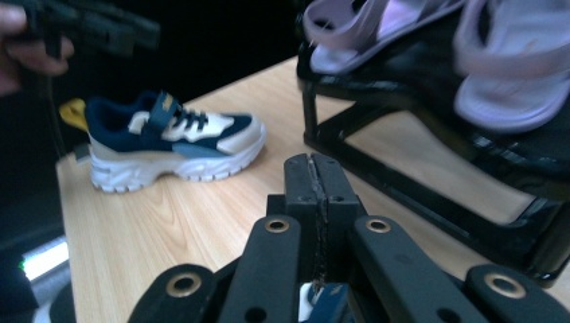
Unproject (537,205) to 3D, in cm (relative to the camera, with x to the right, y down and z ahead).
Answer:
(21.6, 3.8, 24.7)

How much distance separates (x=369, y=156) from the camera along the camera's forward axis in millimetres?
326

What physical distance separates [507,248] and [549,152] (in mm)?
94

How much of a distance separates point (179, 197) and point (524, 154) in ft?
1.026

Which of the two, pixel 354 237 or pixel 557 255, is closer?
pixel 354 237

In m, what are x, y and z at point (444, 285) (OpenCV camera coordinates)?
(0.028, 0.022, 0.050)

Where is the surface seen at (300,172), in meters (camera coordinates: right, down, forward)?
(0.005, 0.004, 0.091)

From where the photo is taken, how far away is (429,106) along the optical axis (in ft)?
0.687

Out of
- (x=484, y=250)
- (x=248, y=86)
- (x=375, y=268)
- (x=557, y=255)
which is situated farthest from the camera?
(x=248, y=86)

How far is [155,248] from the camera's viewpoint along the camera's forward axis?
284mm

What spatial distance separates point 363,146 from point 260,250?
1.037ft

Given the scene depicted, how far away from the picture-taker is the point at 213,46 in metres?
0.977

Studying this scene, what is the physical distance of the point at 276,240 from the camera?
0.065 metres

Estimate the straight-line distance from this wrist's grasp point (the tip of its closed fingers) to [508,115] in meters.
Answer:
0.146

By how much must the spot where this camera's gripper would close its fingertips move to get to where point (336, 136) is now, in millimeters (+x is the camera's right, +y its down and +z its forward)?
(56, -37, 249)

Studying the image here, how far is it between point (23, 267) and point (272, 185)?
0.336 m

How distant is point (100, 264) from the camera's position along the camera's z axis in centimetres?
27.9

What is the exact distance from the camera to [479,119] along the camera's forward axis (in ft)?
0.601

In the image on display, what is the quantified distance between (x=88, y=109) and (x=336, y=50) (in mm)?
279

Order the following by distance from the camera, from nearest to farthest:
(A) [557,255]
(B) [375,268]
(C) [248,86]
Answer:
(B) [375,268]
(A) [557,255]
(C) [248,86]

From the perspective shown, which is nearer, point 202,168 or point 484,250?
point 484,250

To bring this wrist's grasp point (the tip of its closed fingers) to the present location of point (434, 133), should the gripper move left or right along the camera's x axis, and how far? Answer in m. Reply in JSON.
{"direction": "right", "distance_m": 0.099}

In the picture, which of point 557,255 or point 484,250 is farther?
point 484,250

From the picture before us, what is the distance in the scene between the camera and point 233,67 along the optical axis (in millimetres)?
1046

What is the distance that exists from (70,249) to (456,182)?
0.399 meters

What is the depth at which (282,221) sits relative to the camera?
7.1cm

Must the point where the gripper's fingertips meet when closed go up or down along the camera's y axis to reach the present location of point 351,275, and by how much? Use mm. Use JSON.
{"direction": "down", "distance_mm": 22}
